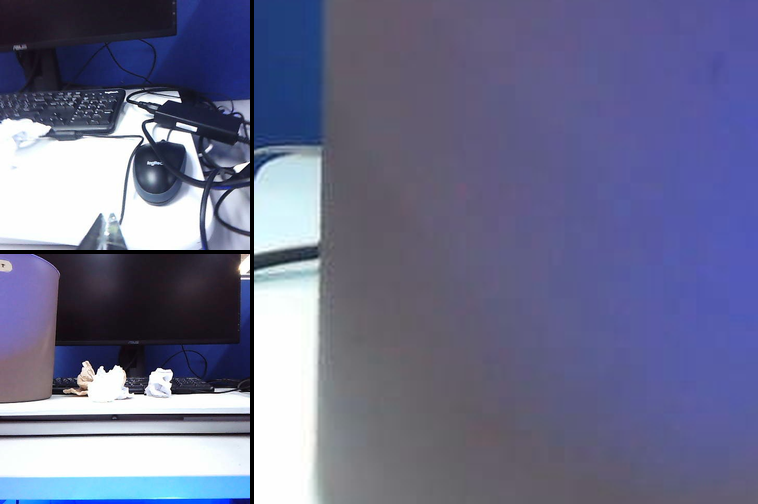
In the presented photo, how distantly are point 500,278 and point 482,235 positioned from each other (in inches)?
0.41

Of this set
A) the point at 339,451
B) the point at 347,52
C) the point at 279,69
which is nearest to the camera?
the point at 347,52

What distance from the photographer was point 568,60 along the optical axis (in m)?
0.183

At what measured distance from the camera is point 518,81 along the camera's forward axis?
0.188m

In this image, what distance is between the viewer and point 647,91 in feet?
0.596

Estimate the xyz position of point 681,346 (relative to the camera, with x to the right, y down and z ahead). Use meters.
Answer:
(0.037, 0.020, 0.205)

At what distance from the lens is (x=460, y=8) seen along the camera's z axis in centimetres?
18.9

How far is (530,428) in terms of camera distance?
22.1 cm

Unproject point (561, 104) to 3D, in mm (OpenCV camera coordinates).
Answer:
(11, -29, 187)

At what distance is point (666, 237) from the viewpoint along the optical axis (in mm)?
195

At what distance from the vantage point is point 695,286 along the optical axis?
19.8cm

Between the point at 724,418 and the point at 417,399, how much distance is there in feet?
0.236

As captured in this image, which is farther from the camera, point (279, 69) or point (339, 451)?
point (279, 69)

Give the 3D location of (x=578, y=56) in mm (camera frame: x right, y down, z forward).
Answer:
(13, -37, 182)

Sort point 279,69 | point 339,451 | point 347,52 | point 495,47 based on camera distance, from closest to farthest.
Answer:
point 495,47
point 347,52
point 339,451
point 279,69

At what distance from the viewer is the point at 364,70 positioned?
0.685ft

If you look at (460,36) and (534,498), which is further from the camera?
(534,498)

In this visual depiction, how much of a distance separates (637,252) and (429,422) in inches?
2.84

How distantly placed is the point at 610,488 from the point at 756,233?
69mm

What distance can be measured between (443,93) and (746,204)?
64 millimetres

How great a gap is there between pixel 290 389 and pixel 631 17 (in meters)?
0.212

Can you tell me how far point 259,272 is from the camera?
1.382ft

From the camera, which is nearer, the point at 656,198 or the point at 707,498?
the point at 656,198
